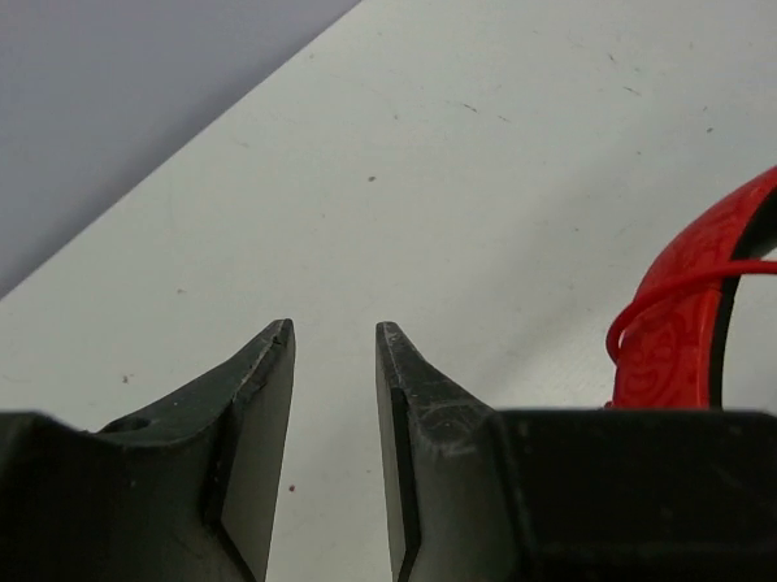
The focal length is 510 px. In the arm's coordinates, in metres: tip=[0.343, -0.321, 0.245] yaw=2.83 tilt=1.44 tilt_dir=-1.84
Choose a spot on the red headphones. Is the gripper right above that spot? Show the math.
Red headphones: at (665, 341)
Spot straight below the gripper: (447, 474)
Offset right in the image ≈ 0.080 m
Offset up in the image ≈ -0.019 m (measured in the arm's xy plane; from this camera angle, the point appears above the landing spot)
Image right, in the arm's axes = (cos(yaw), sin(yaw)) = (cos(2.83), sin(2.83)) = (-0.952, 0.307)
Image up, in the arm's axes = (-sin(yaw), cos(yaw)) = (-0.307, -0.952)
Move = offset right × image right + offset up × image up = 0.080 × (-0.952, 0.307) + (-0.019) × (-0.307, -0.952) = (-0.070, 0.043) m
New position = tip + move = (0.343, -0.321) + (-0.070, 0.043) = (0.273, -0.278) m
Length of the move = √((-0.070)² + 0.043²) = 0.082 m
Lined up (within 0.02 m)? 0.082 ≥ 0.02, so no
